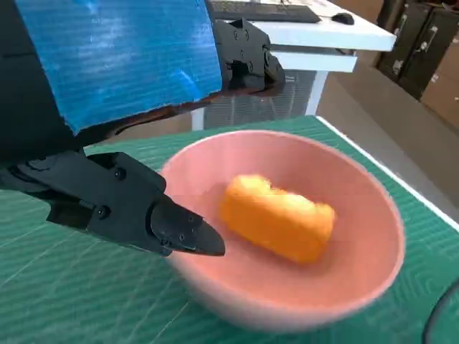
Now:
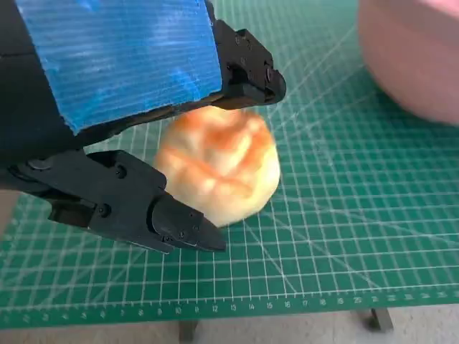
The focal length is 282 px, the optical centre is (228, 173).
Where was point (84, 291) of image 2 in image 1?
out of view
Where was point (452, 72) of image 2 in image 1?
[233, 314]
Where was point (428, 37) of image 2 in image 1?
[204, 292]
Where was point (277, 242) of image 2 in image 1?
out of view
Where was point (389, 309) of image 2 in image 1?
out of view
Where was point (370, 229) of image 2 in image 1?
out of view
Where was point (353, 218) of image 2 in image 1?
out of view
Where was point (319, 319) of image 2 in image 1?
out of view
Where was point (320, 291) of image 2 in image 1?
out of view
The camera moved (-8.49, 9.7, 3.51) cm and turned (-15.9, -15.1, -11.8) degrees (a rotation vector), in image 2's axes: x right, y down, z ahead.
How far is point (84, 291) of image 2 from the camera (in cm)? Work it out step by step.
Same point in image 1: out of view, so can't triangulate
Estimated depth ≈ 14.6 cm
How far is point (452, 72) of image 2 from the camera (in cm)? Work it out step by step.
Same point in image 1: (233, 314)
Lens distortion: small
With the camera's turn undone = (233, 314) rotated by (15.9, 15.1, 11.8) degrees = (285, 234)
Shift in x = 285 - 452 = -167 px
Pixels from centre = 285 - 228 = 57 px
Depth = (focal length × move right - pixels from centre × move ahead) / shift = (282 × (-8.49) - 57 × 3.51) / (-167) = (-2394.18 - 200.07) / (-167) = -2594.25 / (-167) = 15.5 cm
